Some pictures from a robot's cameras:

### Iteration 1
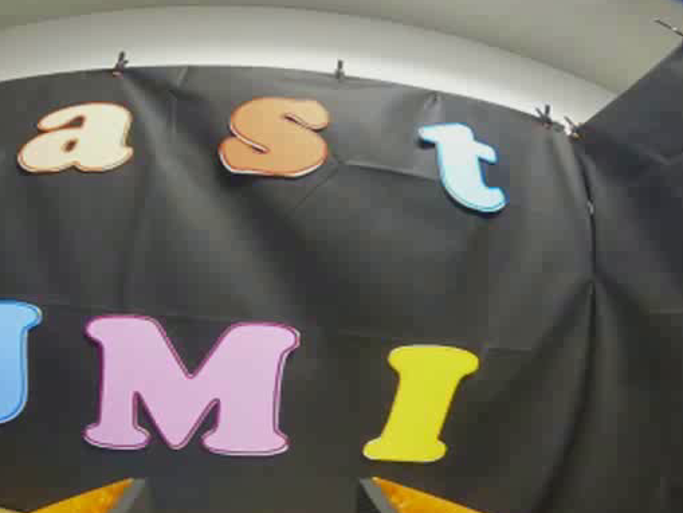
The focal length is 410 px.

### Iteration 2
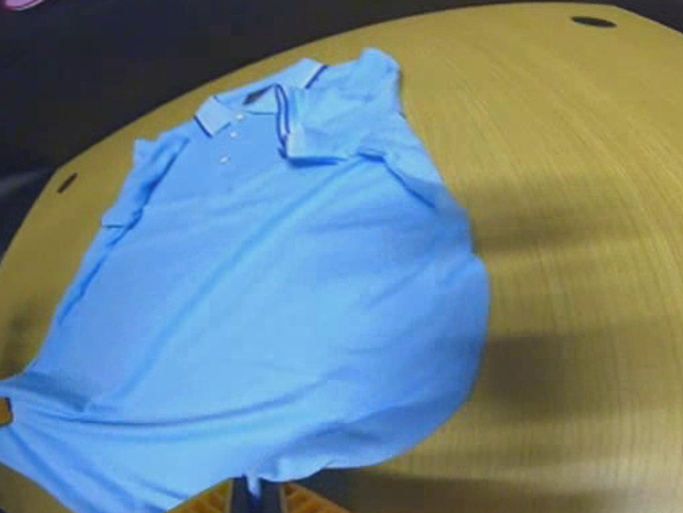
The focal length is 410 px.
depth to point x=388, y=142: 29.6 centimeters.
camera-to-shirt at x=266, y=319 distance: 25.1 centimeters.
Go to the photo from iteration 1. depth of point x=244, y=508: 61.3 centimeters.
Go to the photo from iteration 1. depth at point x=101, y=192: 64.7 centimeters.
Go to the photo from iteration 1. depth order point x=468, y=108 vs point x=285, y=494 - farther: Point x=468, y=108.
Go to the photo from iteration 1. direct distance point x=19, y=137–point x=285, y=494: 99.6 centimeters.
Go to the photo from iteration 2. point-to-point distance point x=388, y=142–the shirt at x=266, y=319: 17.3 centimeters.
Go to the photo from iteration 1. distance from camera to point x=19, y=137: 60.4 centimeters.
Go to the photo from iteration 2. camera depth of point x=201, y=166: 40.7 centimeters.
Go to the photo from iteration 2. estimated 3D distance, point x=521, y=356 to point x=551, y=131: 19.0 centimeters.
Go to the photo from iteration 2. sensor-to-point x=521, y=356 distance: 17.9 centimeters.
